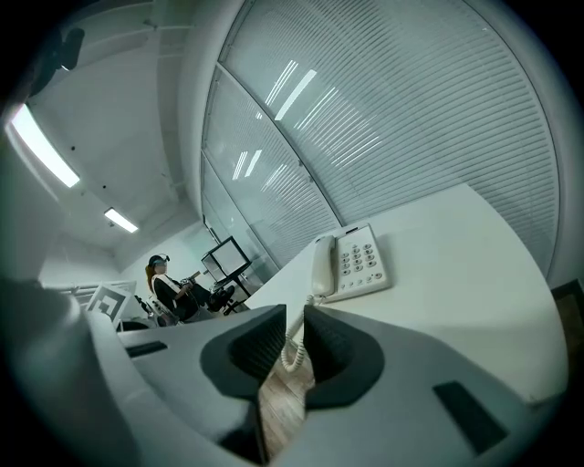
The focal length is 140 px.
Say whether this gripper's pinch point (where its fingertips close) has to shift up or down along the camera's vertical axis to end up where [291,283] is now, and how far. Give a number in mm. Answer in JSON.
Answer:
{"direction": "down", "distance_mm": 127}

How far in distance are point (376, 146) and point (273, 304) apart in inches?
28.11

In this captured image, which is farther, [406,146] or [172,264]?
[172,264]

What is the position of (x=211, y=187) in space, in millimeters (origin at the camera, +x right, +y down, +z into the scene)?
(-1287, -737, 1903)

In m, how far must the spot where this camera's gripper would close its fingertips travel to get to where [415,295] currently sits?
0.218

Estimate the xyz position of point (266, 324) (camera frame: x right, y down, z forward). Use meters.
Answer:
(-0.017, 0.057, 0.078)

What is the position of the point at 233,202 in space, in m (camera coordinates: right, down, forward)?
(-0.742, -0.399, 1.585)

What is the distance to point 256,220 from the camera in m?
1.417

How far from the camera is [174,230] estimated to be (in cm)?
350.7

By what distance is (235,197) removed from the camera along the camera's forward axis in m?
1.489

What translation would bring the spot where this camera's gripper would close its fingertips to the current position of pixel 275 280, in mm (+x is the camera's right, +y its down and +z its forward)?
(-78, 157, 504)

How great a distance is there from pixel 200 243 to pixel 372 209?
450.6 cm

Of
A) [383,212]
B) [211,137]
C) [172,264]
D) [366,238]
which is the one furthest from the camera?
[172,264]

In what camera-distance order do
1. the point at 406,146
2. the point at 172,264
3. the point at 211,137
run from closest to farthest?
the point at 406,146
the point at 211,137
the point at 172,264

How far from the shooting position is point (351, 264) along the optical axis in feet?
0.972

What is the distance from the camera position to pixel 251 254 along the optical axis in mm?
2145

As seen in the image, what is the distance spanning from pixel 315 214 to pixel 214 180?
1.580 m

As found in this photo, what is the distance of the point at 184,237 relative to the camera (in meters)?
3.593

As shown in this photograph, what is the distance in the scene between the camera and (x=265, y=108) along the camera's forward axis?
66.1 centimetres

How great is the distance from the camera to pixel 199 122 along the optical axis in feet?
3.799

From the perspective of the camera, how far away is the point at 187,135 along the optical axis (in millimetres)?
1544

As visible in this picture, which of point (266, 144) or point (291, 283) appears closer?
point (291, 283)

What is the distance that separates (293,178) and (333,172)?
10.44 inches

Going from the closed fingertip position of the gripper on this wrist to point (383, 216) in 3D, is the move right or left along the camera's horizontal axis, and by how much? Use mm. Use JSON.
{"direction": "right", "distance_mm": 401}

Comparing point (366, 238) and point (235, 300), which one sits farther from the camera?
point (235, 300)

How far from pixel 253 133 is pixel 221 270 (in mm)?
1695

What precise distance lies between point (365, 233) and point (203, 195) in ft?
9.972
